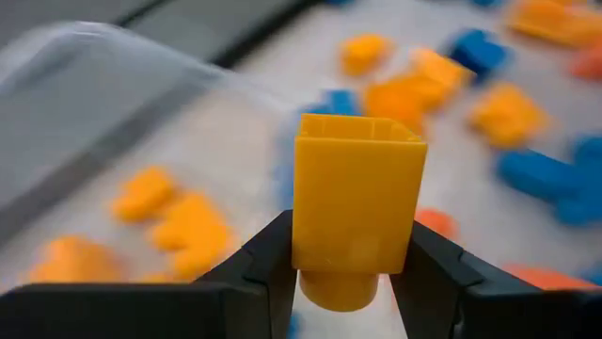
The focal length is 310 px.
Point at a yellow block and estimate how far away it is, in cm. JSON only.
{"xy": [357, 203], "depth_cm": 7.7}
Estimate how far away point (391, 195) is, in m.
0.076
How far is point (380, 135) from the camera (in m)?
0.100
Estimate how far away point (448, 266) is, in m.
0.065
